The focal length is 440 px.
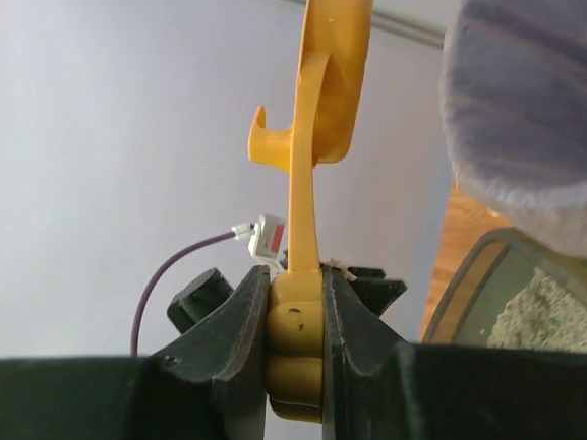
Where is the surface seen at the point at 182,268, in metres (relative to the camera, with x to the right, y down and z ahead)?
(-0.203, 0.089, 0.798)

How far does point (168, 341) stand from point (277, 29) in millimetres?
624

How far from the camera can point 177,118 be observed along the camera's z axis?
815 millimetres

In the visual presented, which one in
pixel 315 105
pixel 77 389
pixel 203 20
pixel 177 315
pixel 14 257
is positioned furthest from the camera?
pixel 203 20

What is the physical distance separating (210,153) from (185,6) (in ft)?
0.935

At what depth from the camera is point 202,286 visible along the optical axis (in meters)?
0.450

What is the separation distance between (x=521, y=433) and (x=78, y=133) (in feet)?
2.863

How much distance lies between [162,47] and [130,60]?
0.063m

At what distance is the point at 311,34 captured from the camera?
0.185 m

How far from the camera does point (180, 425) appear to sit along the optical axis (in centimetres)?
4.4

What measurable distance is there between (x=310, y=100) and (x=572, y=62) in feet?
0.603

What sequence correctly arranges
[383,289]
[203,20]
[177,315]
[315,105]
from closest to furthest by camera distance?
[315,105] → [177,315] → [383,289] → [203,20]

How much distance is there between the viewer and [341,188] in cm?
85.6

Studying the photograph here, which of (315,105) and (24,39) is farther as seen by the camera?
(24,39)

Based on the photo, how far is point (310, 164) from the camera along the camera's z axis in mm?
167

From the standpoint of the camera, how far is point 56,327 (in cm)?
76.8

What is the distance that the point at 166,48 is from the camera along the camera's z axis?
2.679 feet

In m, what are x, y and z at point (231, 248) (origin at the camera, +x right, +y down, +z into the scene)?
(-0.115, 0.053, 0.812)

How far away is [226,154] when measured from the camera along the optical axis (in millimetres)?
824

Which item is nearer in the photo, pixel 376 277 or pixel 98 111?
pixel 376 277

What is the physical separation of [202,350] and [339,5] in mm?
161

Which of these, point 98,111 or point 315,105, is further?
point 98,111

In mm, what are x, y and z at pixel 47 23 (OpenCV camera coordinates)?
(-447, -356, 787)
